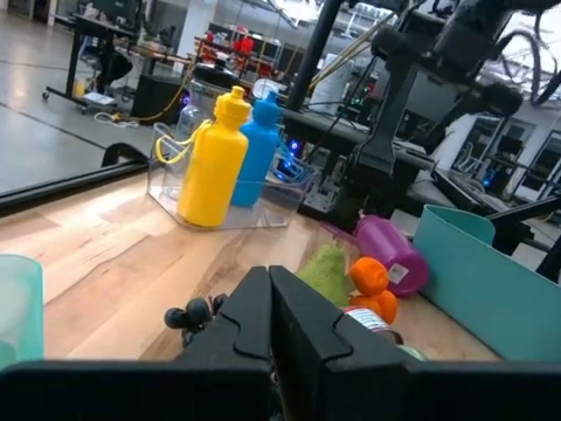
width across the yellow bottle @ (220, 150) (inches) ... 3
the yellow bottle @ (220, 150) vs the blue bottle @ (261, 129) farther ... blue bottle
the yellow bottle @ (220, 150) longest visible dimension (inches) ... 7
